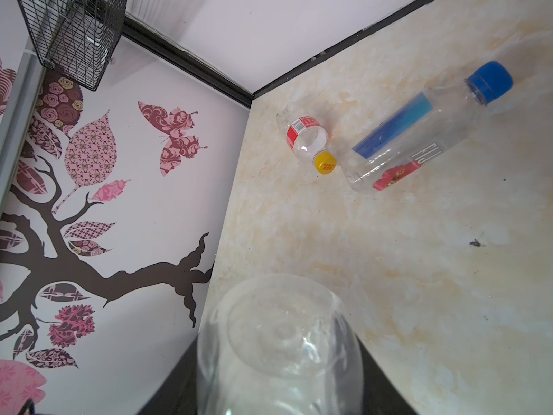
how far is point (31, 204) from the yellow-capped bottle located at (305, 138) in real life
[cm] Just the number.
Answer:
55.0
How far is point (195, 279) away from point (218, 106)? [cm] Just the number.
Answer:
47.8
the yellow-capped bottle located at (305, 138) further from lens than point (218, 106)
Answer:
no
How far does point (195, 279) lie from the point of view of this shot? [cm] Just the number.
Answer:
68.0
Does point (161, 251) appear closer to the camera than point (43, 234) in this picture?
Answer:
no
Where along the depth axis is point (517, 393), counting from the camera? [cm] Just the number.
Answer:
18.5
What's the depth of point (233, 240) in this frame? [cm] Just the number.
Answer:
59.0
